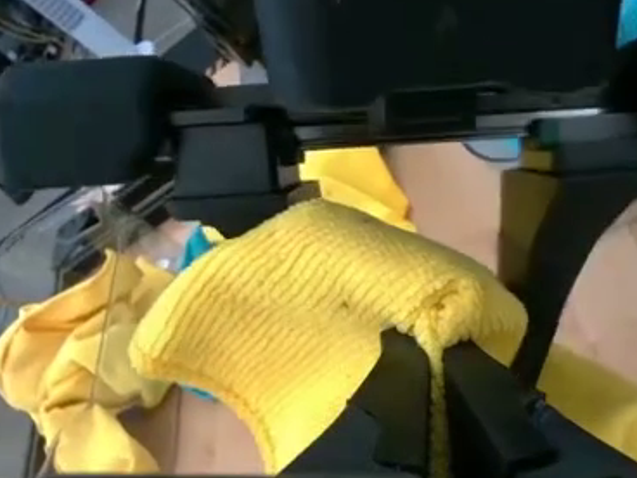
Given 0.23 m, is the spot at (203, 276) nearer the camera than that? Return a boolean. True
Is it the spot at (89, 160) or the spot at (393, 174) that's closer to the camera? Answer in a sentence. The spot at (89, 160) sits closer.
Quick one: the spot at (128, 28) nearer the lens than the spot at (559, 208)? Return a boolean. False
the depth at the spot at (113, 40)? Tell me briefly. Approximately 3.253 m.
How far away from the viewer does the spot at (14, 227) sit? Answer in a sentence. That's 3.367 m.
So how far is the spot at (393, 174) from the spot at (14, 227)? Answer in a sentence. I'd say 3.414 m.
